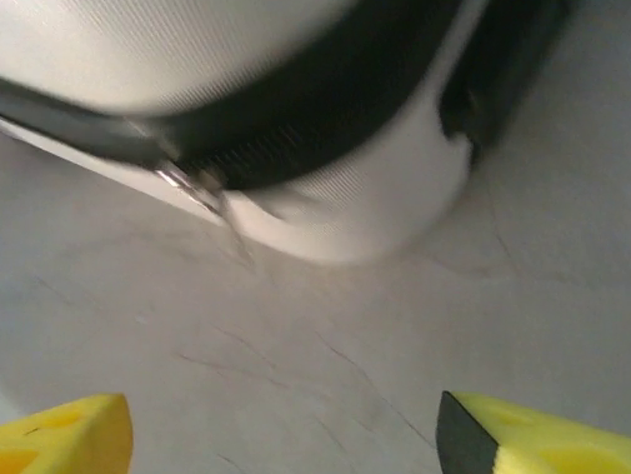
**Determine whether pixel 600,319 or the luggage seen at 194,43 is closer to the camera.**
Closer: the luggage seen at 194,43

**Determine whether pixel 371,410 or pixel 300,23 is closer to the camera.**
Closer: pixel 300,23

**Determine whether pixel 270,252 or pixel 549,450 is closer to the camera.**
Closer: pixel 549,450

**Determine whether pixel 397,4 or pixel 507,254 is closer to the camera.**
Closer: pixel 397,4

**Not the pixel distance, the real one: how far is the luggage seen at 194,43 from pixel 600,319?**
Roughly 149mm.

